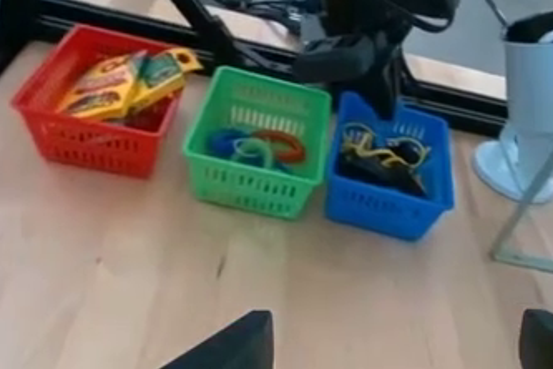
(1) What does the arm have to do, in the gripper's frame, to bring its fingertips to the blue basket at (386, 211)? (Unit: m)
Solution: 0.017 to the right / 0.087 down / 0.361 forward
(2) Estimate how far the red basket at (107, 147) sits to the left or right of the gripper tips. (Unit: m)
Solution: 0.213 to the left
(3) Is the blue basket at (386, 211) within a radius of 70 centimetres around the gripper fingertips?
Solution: Yes.
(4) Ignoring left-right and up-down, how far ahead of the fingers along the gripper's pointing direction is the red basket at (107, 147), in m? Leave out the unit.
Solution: 0.344
